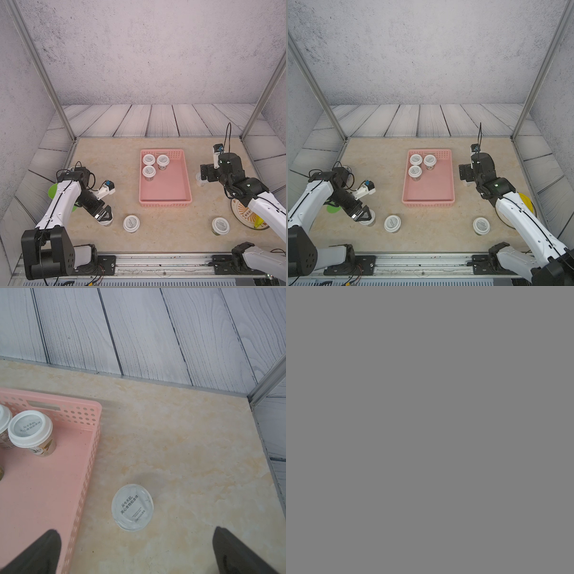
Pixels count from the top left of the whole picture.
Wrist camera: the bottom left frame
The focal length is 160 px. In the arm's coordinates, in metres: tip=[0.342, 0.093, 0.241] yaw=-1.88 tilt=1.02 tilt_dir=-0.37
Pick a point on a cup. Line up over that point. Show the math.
Cup: pixel (133, 507)
Spot straight below the gripper: (126, 540)
Gap right in the picture: about 0.007 m
Gap up in the picture: about 0.042 m
Picture right, in the arm's axes = (cos(yaw), sin(yaw)) = (cos(-1.88), sin(-1.88)) = (-0.304, -0.953)
Picture up, in the arm's axes = (-sin(yaw), cos(yaw)) = (0.953, -0.304)
Move = gap right * picture right + gap up * picture up = 0.007 * (-0.304, -0.953) + 0.042 * (0.953, -0.304) = (0.038, -0.019) m
New position = tip + move = (0.342, 0.093) + (0.038, -0.019) = (0.380, 0.074) m
Distance to move = sqrt(0.038^2 + (-0.019)^2) = 0.042 m
Lined up already (within 0.02 m)? 0.042 >= 0.02, so no
